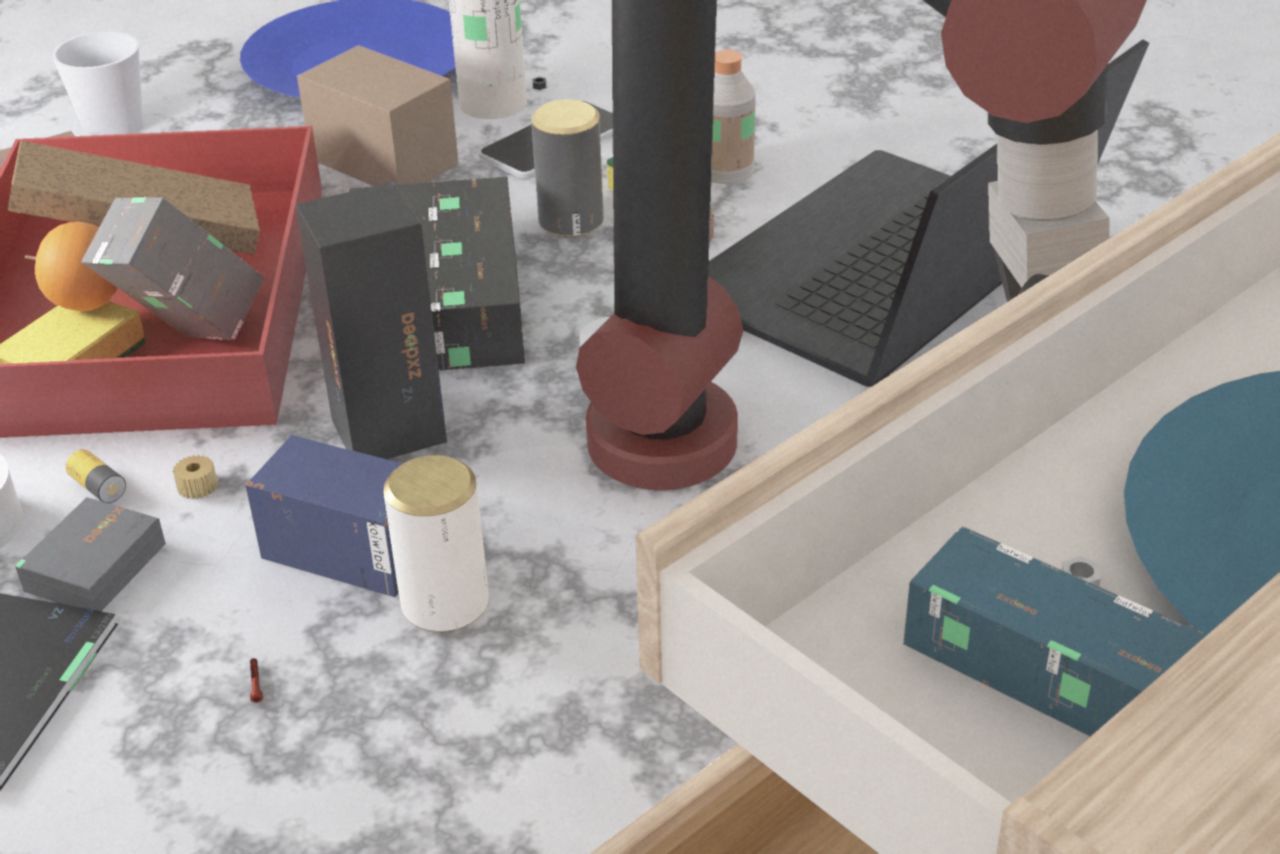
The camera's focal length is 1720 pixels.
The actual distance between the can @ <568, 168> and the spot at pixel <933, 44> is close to 0.59 metres.
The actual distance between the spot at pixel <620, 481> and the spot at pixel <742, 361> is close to 0.20 metres.
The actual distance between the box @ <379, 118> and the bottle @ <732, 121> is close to 0.36 metres.
